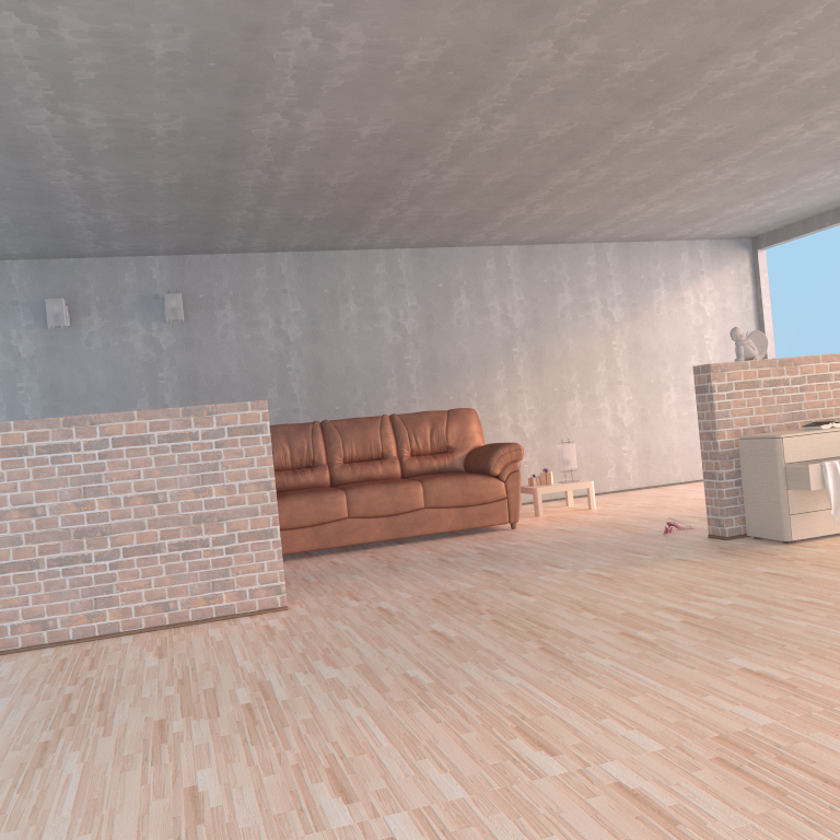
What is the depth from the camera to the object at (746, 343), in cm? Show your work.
Edge pixels: (731, 339), (767, 339)
Actual size parallel to the image plane ≈ 22.2 cm
Apparent size = 767 - 731 = 36 px
Focal length ≈ 970 px
Distance = focal length · actual size / apparent size = 970 · 22.2 / 36 = 598.2 cm
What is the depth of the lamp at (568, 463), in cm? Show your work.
Edge pixels: (565, 441), (569, 480)
Actual size parallel to the image plane ≈ 34.4 cm
Apparent size = √((569 - 565)² + (480 - 441)²) = 39 px
Distance = focal length · actual size / apparent size = 970 · 34.4 / 39 = 855.6 cm
